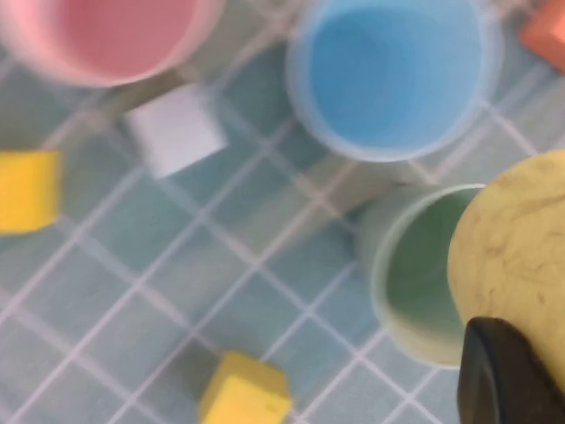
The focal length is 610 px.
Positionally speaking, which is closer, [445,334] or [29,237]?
[445,334]

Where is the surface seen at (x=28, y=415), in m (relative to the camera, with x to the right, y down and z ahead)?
(-0.135, 0.108, 0.329)

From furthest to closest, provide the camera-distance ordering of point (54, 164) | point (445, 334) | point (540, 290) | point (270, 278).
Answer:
point (270, 278), point (54, 164), point (445, 334), point (540, 290)

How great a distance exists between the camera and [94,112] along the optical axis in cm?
31.8

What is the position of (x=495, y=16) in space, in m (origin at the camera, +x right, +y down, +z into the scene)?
(0.115, -0.105, 0.334)

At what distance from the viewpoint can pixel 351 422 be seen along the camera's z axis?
1.146 ft

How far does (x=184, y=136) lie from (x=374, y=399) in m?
0.183

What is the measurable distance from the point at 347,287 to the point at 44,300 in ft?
0.530

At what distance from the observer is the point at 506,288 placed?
115 millimetres

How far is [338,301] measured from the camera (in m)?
0.341

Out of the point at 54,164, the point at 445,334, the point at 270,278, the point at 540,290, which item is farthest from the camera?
the point at 270,278

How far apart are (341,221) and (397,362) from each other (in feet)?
0.286

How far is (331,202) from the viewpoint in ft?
1.100

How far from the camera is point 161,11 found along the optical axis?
0.312m

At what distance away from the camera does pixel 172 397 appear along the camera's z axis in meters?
0.336

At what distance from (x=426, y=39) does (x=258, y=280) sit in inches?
5.90

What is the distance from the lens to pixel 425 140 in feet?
0.845

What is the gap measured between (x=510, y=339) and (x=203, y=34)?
257 mm

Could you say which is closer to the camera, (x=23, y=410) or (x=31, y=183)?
(x=31, y=183)

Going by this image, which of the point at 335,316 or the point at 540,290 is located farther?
the point at 335,316

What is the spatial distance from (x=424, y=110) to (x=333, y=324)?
130 millimetres

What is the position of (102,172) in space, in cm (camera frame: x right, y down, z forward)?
(-9.4, -2.1, 32.1)

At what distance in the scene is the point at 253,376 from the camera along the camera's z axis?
0.312m
